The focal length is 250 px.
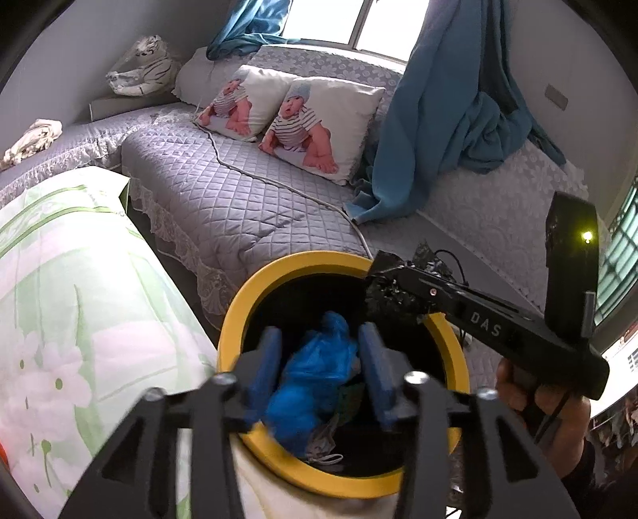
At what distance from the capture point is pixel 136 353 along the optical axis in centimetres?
13.8

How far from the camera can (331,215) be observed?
58.9cm

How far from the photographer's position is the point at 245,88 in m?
0.789

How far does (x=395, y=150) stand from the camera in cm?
65.1

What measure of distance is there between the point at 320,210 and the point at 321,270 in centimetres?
34.2

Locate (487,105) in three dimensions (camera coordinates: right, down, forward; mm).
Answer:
(568, -564, 539)

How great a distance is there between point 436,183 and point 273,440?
0.818m

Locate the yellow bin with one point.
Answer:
(239, 319)

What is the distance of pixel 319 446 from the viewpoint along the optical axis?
0.973 feet

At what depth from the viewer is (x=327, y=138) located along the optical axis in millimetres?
705

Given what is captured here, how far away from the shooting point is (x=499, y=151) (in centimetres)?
54.8

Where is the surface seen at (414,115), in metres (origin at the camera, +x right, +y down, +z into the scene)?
(0.307, -0.506, 0.634)

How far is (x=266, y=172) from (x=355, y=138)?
1.009 ft

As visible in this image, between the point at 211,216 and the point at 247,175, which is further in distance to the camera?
the point at 247,175

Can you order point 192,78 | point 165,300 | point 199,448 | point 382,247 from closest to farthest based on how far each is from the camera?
point 199,448 < point 165,300 < point 382,247 < point 192,78

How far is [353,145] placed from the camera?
2.345 ft

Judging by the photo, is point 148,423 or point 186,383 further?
point 186,383

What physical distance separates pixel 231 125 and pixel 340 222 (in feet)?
2.178
